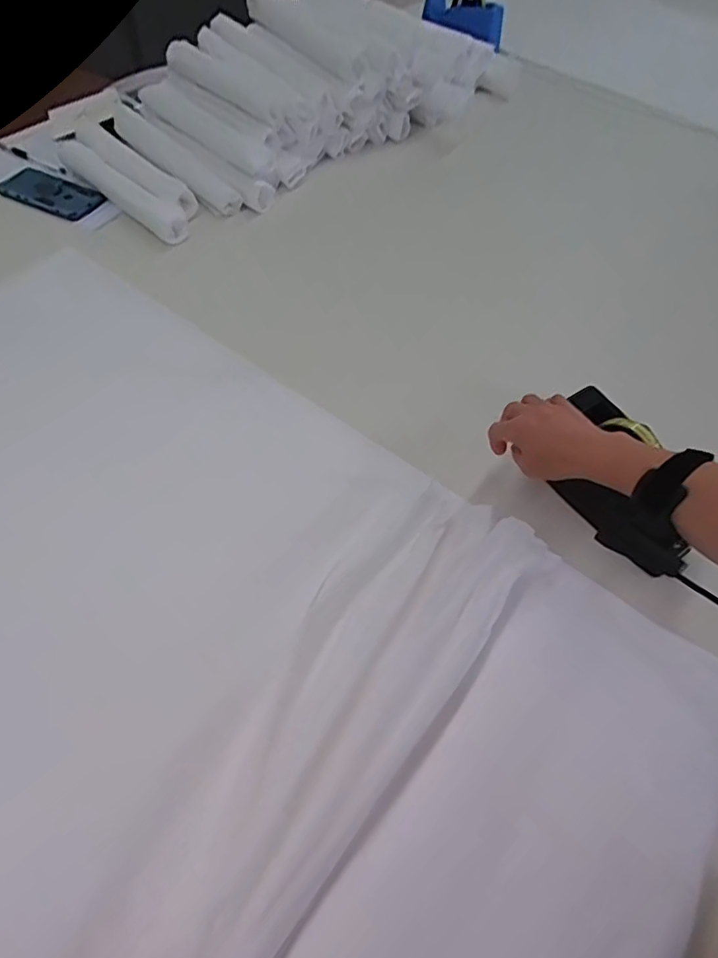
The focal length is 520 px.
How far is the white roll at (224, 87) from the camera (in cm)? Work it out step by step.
Edges: (166, 53), (290, 129)
Real size ≈ 23.8 cm
Size in the image = sqrt((290 - 166)^2 + (129 - 53)^2) = 145 px
Distance from the camera = focal length * real size / size in the image = 520 * 23.8 / 145 = 85.4 cm
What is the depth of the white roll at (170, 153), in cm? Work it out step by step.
Edges: (114, 112), (237, 211)
Real size ≈ 26.2 cm
Size in the image = sqrt((237 - 114)^2 + (211 - 112)^2) = 158 px
Distance from the camera = focal length * real size / size in the image = 520 * 26.2 / 158 = 86.2 cm
